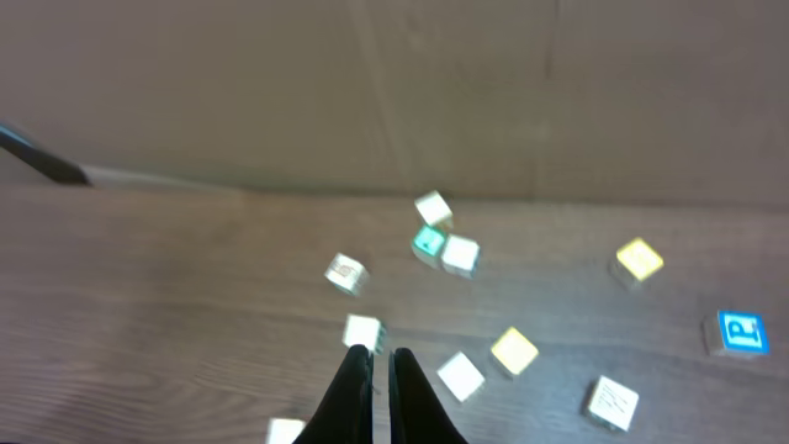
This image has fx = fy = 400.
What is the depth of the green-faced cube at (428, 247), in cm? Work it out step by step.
True size ≈ 3.5 cm
Edge pixels: (423, 259), (438, 229)
Size in pixels = √((438 - 423)² + (259 - 229)²) = 34 px
Distance = focal length × true size / size in pixels = 400 × 3.5 / 34 = 41.2 cm
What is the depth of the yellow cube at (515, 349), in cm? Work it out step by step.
True size ≈ 3.1 cm
Edge pixels: (502, 364), (526, 339)
Size in pixels = √((526 - 502)² + (364 - 339)²) = 35 px
Distance = focal length × true size / size in pixels = 400 × 3.1 / 35 = 35.4 cm
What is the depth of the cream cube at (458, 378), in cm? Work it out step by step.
True size ≈ 3.0 cm
Edge pixels: (448, 388), (474, 365)
Size in pixels = √((474 - 448)² + (388 - 365)²) = 35 px
Distance = focal length × true size / size in pixels = 400 × 3.0 / 35 = 34.3 cm
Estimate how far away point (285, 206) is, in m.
0.535
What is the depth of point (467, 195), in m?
0.473
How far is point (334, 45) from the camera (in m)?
0.317
